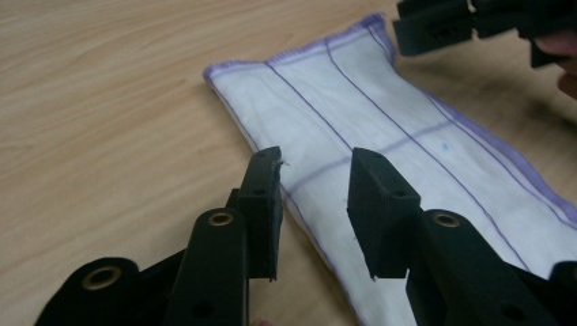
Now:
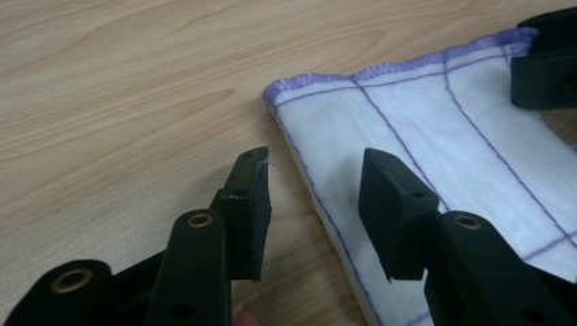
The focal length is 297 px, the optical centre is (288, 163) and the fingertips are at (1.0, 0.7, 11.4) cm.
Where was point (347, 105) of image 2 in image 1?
[263, 78]
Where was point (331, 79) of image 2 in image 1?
[249, 63]
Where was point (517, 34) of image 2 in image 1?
[373, 17]
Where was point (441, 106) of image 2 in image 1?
[328, 73]
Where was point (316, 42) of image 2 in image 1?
[242, 45]
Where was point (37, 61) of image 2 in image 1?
[47, 75]
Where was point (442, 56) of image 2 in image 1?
[325, 40]
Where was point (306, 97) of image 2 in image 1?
[233, 74]
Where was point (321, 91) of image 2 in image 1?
[243, 70]
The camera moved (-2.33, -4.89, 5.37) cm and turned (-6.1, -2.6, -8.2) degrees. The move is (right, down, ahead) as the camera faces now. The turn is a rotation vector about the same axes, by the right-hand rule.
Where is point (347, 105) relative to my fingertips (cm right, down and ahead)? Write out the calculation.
Match in image 1: (263, 78)
Lens distortion: small
Without the rotation = (263, 78) rotated by (6.1, 2.6, 8.2) degrees = (291, 41)
Shift in y = 41 - 105 = -64 px
Pixels from centre = 41 - 163 = -122 px
Depth = (focal length · move down - pixels from centre · move ahead) / shift = (297 · (-4.89) - (-122) · 5.37) / (-64) = (-1452.33 - (-655.14)) / (-64) = -797.19 / (-64) = 12.5 cm
Right of the camera = (x - centre x) · depth / focal length = (347 - 288) · 12.5 / 297 = 2.5 cm
Down from the camera = (y - centre y) · depth / focal length = (105 - 163) · 12.5 / 297 = -2.4 cm
Offset = (right, down, depth) - fingertips = (2.5, -2.4, 12.5) - (1.0, 0.7, 11.4) = (1.5, -3.1, 1.1) cm
Is that point where the fingertips would close? no
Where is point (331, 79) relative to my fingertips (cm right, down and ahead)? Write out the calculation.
Match in image 1: (249, 63)
Lens distortion: small
Without the rotation = (249, 63) rotated by (6.1, 2.6, 8.2) degrees = (279, 23)
Shift in y = 23 - 79 = -56 px
Pixels from centre = 23 - 163 = -140 px
Depth = (focal length · move down - pixels from centre · move ahead) / shift = (297 · (-4.89) - (-140) · 5.37) / (-56) = (-1452.33 - (-751.8)) / (-56) = -700.53 / (-56) = 12.5 cm
Right of the camera = (x - centre x) · depth / focal length = (331 - 288) · 12.5 / 297 = 1.8 cm
Down from the camera = (y - centre y) · depth / focal length = (79 - 163) · 12.5 / 297 = -3.5 cm
Offset = (right, down, depth) - fingertips = (1.8, -3.5, 12.5) - (1.0, 0.7, 11.4) = (0.8, -4.2, 1.1) cm
Is that point where the fingertips would close? no
